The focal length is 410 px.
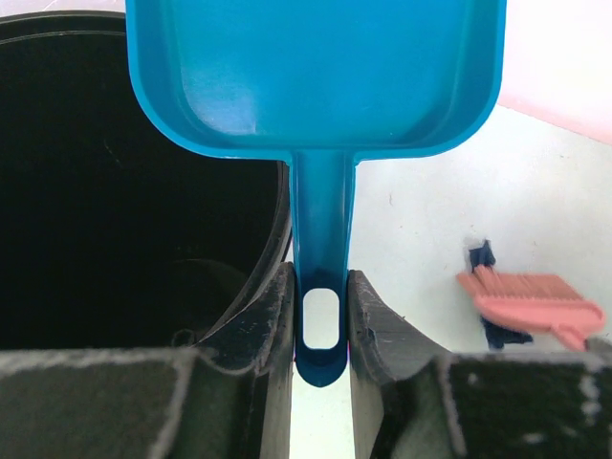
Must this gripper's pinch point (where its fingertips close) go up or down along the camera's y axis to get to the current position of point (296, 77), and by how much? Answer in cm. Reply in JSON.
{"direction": "up", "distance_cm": 7.0}

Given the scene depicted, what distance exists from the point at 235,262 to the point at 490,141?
0.382m

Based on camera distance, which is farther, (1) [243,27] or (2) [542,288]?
(2) [542,288]

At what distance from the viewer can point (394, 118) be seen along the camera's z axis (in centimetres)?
14.2

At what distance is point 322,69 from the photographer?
0.139m

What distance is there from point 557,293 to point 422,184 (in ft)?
0.651

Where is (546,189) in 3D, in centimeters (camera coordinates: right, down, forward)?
(31.0, -5.1, 50.9)

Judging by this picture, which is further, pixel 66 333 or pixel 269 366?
pixel 66 333

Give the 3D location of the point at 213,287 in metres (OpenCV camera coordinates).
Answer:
(-0.093, 0.059, 0.423)

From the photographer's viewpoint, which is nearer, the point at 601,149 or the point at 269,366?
the point at 269,366

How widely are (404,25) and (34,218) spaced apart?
293 millimetres

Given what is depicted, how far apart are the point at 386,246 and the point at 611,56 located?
13.81 inches

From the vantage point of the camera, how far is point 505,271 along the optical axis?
0.452 m

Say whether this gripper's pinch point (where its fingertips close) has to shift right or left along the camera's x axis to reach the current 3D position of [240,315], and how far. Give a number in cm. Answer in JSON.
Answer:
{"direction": "left", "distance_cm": 2.3}

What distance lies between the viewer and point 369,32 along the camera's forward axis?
13.8cm

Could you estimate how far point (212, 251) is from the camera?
419mm

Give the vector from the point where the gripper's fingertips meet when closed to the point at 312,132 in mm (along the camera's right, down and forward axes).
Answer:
(-5, -52, -7)

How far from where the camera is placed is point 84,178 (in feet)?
1.050

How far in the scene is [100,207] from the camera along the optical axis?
0.342 metres

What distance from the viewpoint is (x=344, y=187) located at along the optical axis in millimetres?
129

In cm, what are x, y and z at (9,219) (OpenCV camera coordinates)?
(-20.3, -0.7, 29.2)

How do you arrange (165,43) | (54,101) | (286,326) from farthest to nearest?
(54,101) → (165,43) → (286,326)

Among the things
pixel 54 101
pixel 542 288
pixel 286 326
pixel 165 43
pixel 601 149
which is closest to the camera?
pixel 286 326

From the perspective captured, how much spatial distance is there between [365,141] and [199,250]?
31.1cm

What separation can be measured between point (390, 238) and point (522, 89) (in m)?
0.297

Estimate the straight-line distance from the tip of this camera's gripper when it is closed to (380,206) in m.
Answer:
0.362

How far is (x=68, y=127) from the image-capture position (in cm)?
28.9
